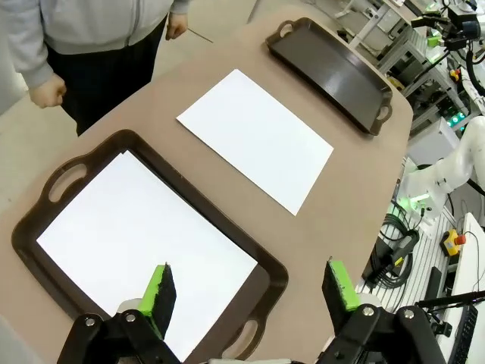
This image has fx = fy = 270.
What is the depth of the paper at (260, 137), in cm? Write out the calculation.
Real size ≈ 29.3 cm
Endpoints: (206, 93), (314, 181)
Size in the image = √((314 - 206)² + (181 - 93)²) = 139 px
Distance = focal length · real size / size in the image = 270 · 29.3 / 139 = 56.9 cm
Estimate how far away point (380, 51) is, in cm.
257.5
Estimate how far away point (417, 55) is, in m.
1.618
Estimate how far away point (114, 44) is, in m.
0.504
